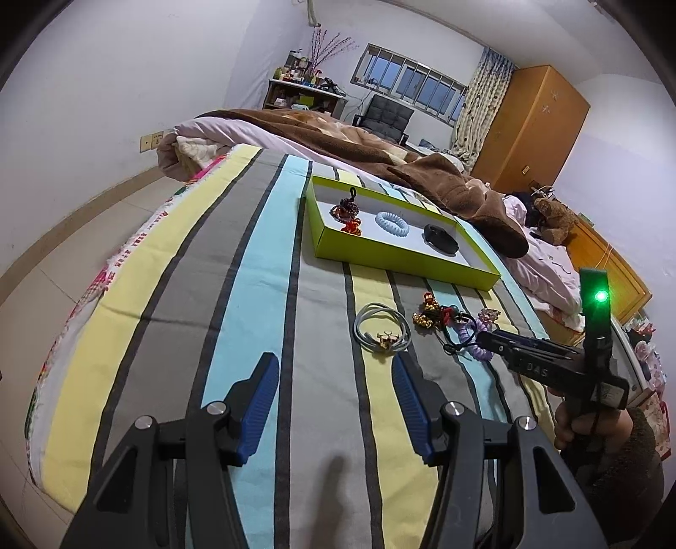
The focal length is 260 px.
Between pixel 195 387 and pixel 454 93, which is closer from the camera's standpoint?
pixel 195 387

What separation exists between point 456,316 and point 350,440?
17.7cm

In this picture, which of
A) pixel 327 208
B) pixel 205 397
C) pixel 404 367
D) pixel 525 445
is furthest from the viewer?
pixel 327 208

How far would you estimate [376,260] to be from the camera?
0.879 ft

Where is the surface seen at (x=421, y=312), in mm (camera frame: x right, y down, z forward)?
(88, 22, 249)

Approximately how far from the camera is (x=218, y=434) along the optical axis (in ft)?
0.22

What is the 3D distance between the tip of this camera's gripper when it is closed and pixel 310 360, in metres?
0.04

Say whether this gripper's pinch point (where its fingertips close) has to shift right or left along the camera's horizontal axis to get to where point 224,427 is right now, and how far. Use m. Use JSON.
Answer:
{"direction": "left", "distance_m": 0.035}

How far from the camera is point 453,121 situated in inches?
85.38

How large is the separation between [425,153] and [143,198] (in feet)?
7.83

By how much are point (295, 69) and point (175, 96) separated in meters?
1.58

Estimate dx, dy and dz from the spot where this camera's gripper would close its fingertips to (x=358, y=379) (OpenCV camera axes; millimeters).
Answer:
(17, 26, 40)

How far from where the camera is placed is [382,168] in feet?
2.54

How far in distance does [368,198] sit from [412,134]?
2574mm

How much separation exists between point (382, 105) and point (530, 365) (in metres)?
2.76

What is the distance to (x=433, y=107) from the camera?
2.14 meters

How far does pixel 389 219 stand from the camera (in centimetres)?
38.6

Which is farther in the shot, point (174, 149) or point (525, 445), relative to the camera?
point (174, 149)

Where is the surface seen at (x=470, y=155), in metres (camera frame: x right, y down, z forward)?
(1.409, -1.393, 2.140)

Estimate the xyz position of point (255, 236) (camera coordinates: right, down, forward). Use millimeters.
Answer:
(-77, -53, 244)

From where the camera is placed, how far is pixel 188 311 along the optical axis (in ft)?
0.52

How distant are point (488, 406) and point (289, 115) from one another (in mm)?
1178

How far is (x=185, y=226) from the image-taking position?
0.22m

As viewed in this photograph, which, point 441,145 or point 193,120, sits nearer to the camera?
point 193,120

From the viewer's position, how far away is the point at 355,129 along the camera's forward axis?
1.19m

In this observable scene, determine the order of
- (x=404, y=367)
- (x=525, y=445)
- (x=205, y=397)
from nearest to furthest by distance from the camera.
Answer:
(x=525, y=445)
(x=404, y=367)
(x=205, y=397)

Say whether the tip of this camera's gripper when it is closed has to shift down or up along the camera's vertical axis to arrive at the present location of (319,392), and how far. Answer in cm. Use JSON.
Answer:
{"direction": "down", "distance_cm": 2.9}
